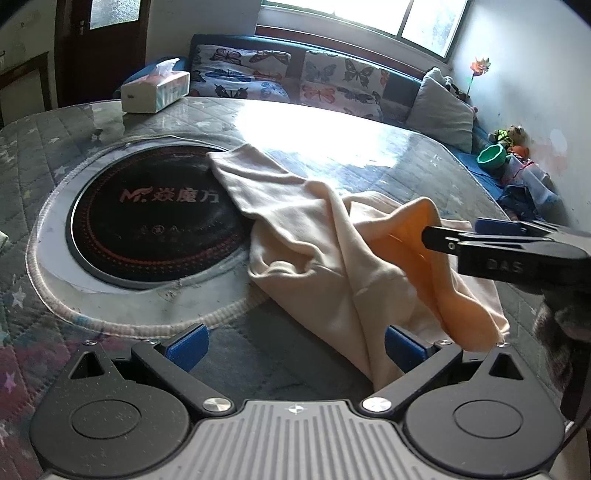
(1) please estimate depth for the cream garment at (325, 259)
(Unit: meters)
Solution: 0.206 metres
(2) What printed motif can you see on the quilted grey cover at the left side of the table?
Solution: Stars
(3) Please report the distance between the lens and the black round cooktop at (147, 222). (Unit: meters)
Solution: 0.238 metres
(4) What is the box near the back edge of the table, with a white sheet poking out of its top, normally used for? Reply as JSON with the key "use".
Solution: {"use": "dispensing tissues"}
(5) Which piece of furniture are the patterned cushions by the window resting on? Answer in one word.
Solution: Sofa
